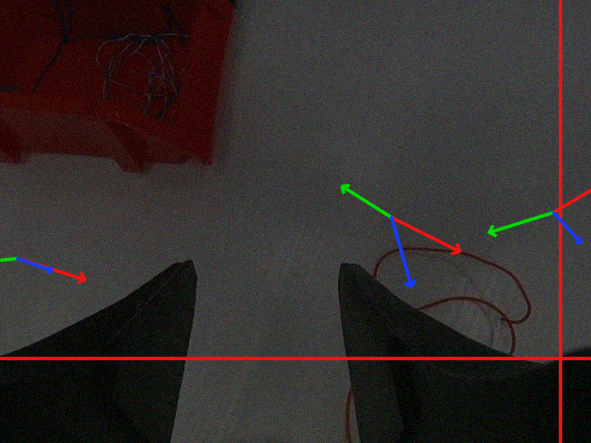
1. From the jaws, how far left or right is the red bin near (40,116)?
Left 13.4 cm.
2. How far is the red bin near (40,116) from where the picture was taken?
26.7 cm.
